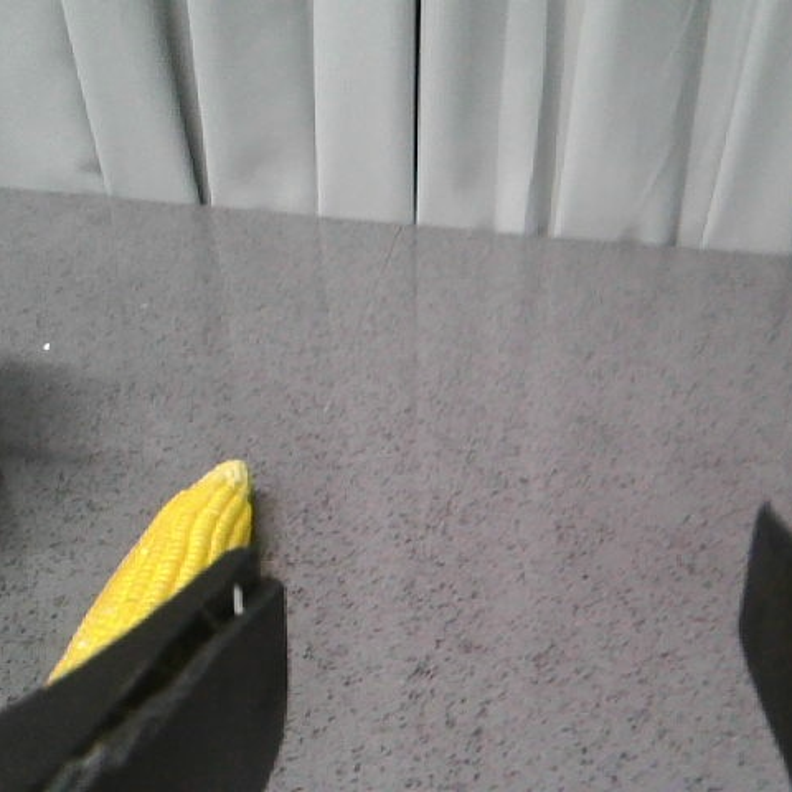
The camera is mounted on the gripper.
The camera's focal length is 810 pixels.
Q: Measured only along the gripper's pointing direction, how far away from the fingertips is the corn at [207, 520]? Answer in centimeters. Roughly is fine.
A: 21
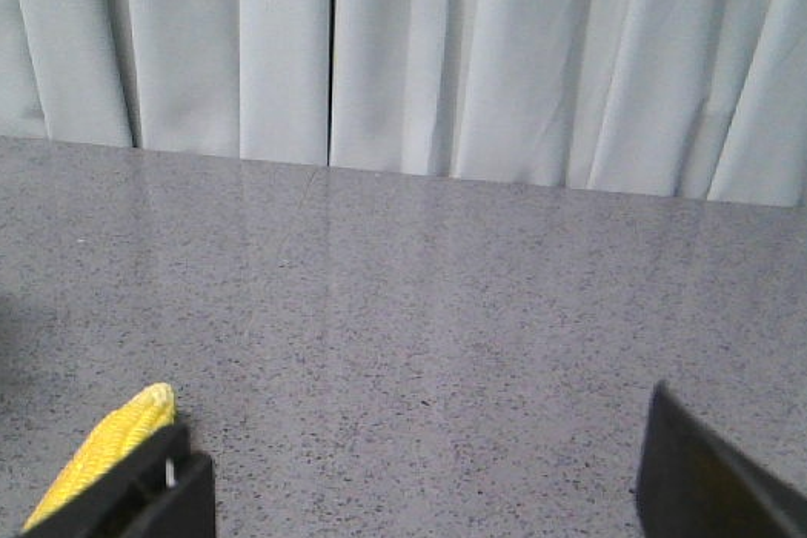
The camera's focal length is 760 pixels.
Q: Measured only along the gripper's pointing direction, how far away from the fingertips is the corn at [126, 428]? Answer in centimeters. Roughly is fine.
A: 22
